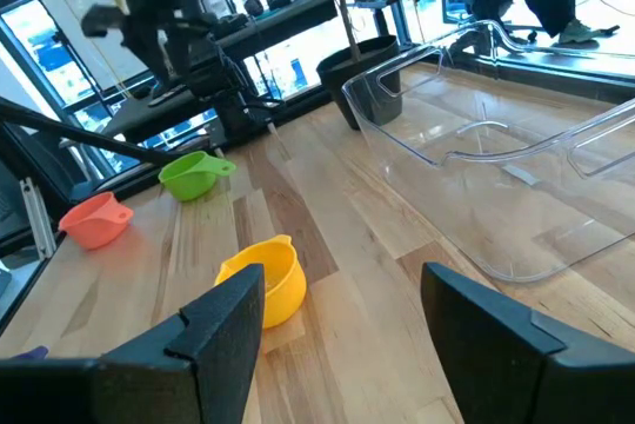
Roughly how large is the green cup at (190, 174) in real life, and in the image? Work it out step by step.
Real size: about 8.5 cm
Opposite edges: (169, 191), (214, 157)
Size in the image = sqrt((214 - 169)^2 + (191 - 157)^2) = 56 px
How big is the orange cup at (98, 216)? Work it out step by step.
Real size: about 8.2 cm
Opposite edges: (77, 241), (114, 199)
Size in the image = sqrt((114 - 77)^2 + (241 - 199)^2) = 56 px
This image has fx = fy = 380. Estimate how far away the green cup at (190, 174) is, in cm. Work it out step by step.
Depth = focal length * real size / size in the image = 380 * 8.5 / 56 = 57.7 cm
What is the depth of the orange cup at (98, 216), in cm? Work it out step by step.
Depth = focal length * real size / size in the image = 380 * 8.2 / 56 = 55.6 cm
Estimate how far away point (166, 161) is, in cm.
70.4
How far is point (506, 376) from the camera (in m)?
0.068
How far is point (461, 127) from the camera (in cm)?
45.4
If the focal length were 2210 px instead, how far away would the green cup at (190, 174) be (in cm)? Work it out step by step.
Depth = focal length * real size / size in the image = 2210 * 8.5 / 56 = 335.4 cm
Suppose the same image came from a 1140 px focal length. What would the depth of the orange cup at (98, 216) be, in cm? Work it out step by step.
Depth = focal length * real size / size in the image = 1140 * 8.2 / 56 = 166.9 cm
